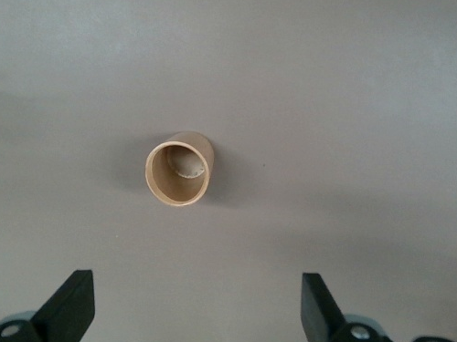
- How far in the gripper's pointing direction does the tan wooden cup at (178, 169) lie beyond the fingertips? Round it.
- 38 cm
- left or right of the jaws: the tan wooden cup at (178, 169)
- Left
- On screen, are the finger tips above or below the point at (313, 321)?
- Above
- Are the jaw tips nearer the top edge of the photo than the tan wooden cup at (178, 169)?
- No
